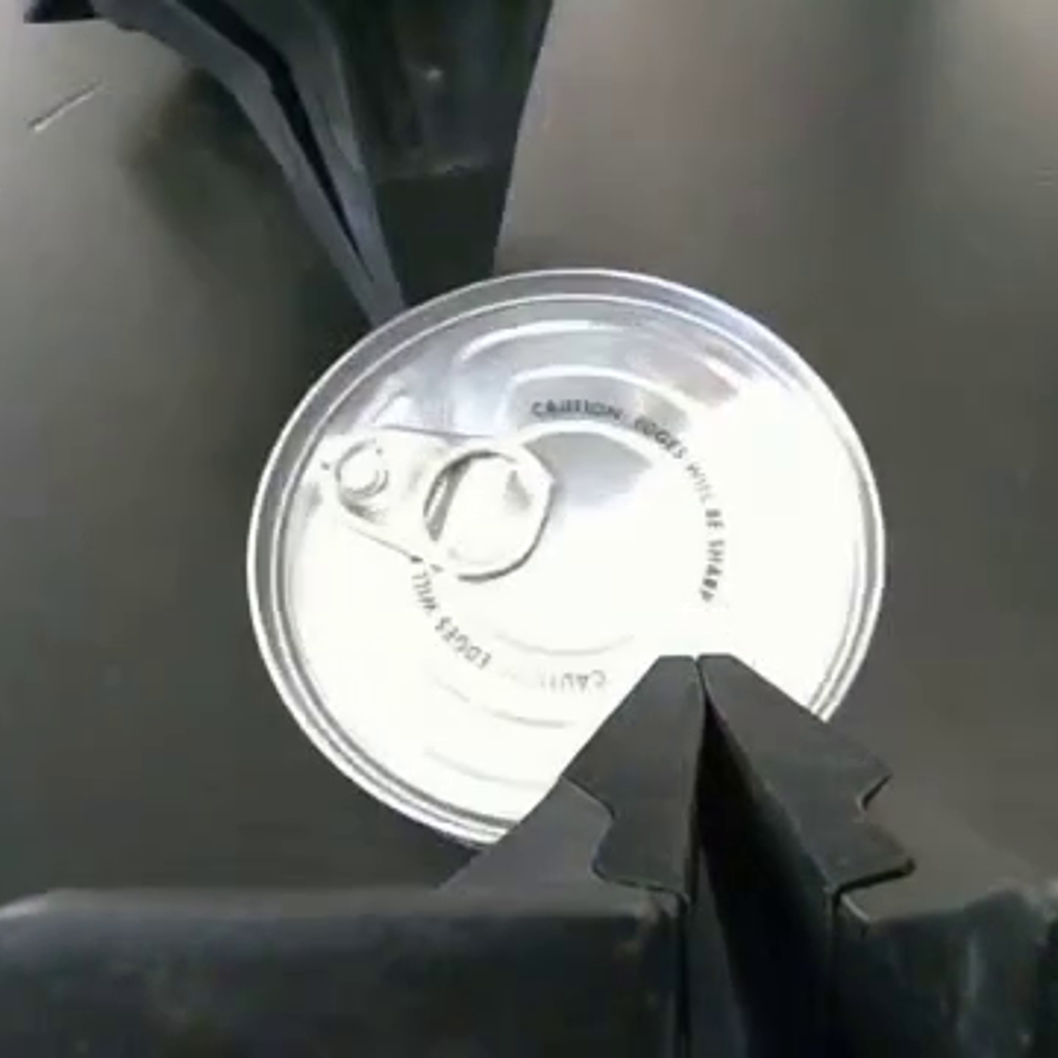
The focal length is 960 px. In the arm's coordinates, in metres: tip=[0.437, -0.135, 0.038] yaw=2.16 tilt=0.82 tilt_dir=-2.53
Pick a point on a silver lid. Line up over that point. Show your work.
Silver lid: pixel (568, 498)
Spot straight below the gripper: (690, 786)
Offset right in the image ≈ -0.016 m
Offset up in the image ≈ 0.031 m
Image right, in the arm's axes = (cos(yaw), sin(yaw)) = (cos(2.16), sin(2.16)) = (-0.556, 0.831)
Image up, in the arm's axes = (-sin(yaw), cos(yaw)) = (-0.831, -0.556)
Move = offset right × image right + offset up × image up = -0.016 × (-0.556, 0.831) + 0.031 × (-0.831, -0.556) = (-0.017, -0.031) m
Goal = tip + move = (0.437, -0.135) + (-0.017, -0.031) = (0.420, -0.166) m
Length of the move = √((-0.017)² + (-0.031)²) = 0.035 m
Lined up to begin with (within 0.02 m)? 0.035 ≥ 0.02, so no
